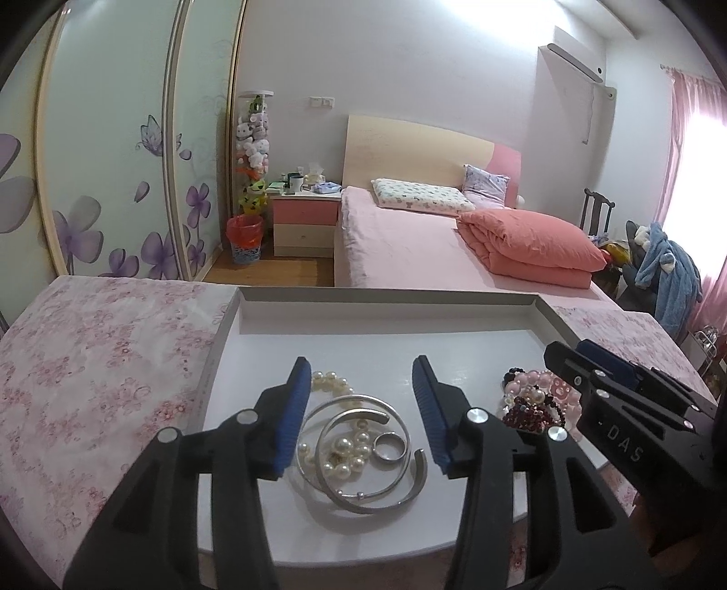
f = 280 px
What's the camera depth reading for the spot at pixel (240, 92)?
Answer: approx. 1.50 m
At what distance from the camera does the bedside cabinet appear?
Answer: approx. 1.79 m
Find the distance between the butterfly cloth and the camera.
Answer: no butterfly cloth in view
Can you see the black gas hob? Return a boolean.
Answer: false
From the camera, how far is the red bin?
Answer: approx. 1.69 m
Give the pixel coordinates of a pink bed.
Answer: (432, 254)
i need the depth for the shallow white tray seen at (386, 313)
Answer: approx. 0.26 m
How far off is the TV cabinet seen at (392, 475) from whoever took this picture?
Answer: not in this picture
